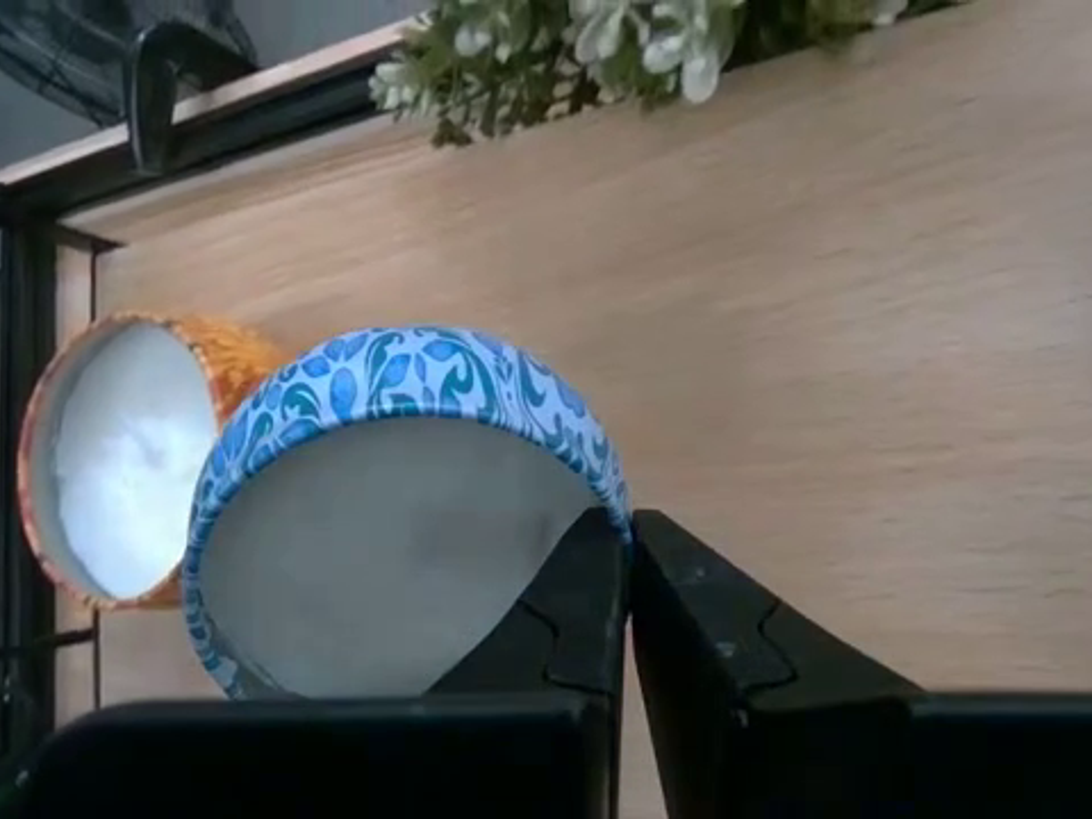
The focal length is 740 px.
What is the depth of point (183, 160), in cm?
37.5
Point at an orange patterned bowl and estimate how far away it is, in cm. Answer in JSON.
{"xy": [128, 456], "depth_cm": 14.4}
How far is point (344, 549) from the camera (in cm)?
11.0
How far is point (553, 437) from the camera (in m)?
0.09
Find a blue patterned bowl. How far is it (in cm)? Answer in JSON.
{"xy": [392, 533], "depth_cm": 10.9}
